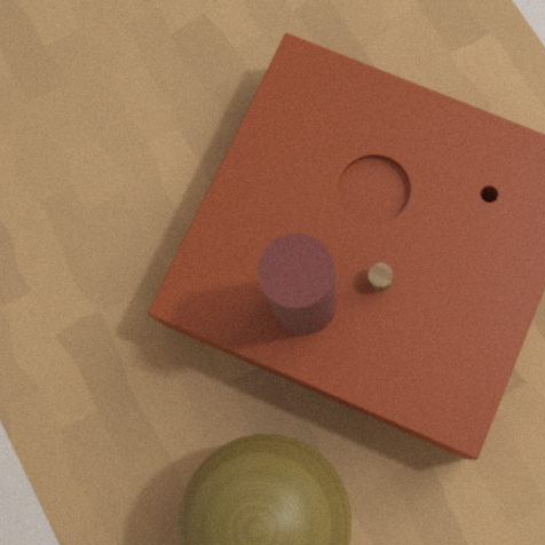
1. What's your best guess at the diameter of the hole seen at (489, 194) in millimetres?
7
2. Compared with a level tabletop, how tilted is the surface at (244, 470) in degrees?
37
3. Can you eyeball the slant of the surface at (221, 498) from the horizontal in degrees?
30
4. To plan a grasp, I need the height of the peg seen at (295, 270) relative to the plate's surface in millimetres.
62
